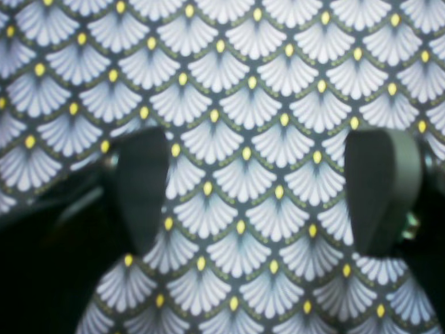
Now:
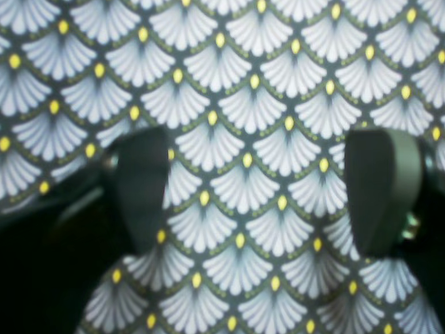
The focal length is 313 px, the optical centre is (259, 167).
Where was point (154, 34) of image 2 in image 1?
[161, 42]
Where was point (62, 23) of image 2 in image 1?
[80, 35]
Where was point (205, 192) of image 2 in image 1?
[208, 183]
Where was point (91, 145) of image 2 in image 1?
[105, 142]
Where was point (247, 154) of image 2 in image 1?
[246, 148]
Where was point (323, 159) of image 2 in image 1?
[317, 151]
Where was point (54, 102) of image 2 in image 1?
[73, 105]
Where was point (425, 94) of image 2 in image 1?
[410, 90]
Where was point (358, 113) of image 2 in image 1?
[348, 109]
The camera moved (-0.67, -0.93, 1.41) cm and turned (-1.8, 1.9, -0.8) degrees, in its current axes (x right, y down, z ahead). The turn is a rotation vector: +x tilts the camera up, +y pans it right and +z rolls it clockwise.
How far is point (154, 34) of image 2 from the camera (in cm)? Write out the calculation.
In image 1: (161, 42)
Lens distortion: small
Corrected for the turn = (161, 42) rotated by (1.8, -1.9, 0.8) degrees = (150, 28)
Disparity in y = 28 − 34 = -6 px, too small to triangulate
Depth by eye ≈ 15.7 cm
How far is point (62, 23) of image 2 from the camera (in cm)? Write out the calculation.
In image 1: (80, 35)
Lens distortion: small
Corrected for the turn = (80, 35) rotated by (1.8, -1.9, 0.8) degrees = (65, 18)
Disparity in y = 18 − 23 = -5 px, too small to triangulate
Depth by eye ≈ 15.6 cm
